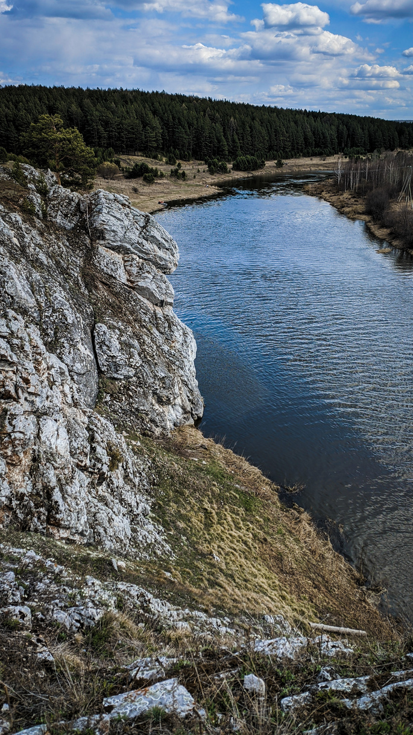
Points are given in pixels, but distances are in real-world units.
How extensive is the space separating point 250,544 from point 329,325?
23649mm

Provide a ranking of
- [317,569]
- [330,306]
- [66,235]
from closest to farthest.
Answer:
[317,569], [66,235], [330,306]

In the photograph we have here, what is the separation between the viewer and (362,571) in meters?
16.1

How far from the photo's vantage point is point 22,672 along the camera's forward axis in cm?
589

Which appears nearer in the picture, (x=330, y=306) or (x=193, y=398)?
(x=193, y=398)

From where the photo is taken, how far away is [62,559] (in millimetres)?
9280

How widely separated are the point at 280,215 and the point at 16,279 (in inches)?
2852

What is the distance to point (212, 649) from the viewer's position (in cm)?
725

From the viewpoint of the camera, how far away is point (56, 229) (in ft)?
66.6

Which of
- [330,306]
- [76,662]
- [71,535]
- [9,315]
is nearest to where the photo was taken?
[76,662]

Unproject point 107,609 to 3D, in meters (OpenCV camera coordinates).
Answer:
(-2.04, 4.99, 8.38)

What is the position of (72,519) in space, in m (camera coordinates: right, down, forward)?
(-3.66, 4.13, 11.06)

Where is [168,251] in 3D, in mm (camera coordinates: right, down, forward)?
(-2414, -7385, 25810)

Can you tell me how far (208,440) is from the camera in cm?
2163

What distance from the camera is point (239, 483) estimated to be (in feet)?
60.9

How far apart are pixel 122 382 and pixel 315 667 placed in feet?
46.7

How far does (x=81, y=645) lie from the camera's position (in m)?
7.09

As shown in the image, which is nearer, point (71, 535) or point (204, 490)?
point (71, 535)

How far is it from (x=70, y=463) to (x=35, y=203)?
13.7 metres

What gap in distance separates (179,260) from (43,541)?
45.5 meters

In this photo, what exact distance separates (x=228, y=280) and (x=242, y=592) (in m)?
36.3

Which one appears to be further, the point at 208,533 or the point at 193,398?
the point at 193,398

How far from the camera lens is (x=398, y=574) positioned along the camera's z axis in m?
15.9
